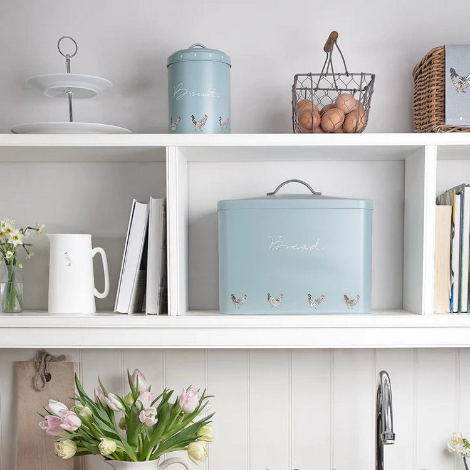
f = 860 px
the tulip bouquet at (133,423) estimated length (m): 0.37
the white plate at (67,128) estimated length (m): 0.26
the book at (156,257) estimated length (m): 0.25
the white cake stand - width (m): 0.25
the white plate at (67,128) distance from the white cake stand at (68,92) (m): 0.12
